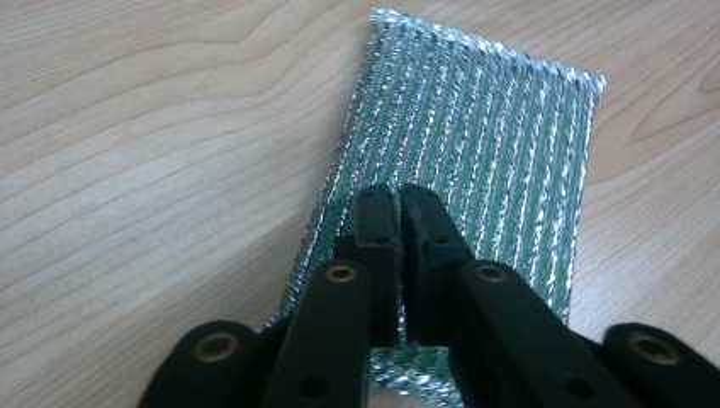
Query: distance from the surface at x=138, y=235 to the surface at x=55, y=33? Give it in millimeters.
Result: about 86 millimeters
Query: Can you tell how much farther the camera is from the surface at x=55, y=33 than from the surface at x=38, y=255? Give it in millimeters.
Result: about 23 millimeters
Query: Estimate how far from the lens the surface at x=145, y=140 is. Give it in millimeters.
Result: about 127 millimeters
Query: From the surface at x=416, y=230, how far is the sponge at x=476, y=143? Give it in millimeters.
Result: about 59 millimeters
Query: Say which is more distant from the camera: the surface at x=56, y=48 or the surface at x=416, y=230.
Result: the surface at x=56, y=48
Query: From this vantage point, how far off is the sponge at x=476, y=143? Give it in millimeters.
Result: about 128 millimeters
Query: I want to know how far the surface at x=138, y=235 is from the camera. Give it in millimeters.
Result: about 118 millimeters
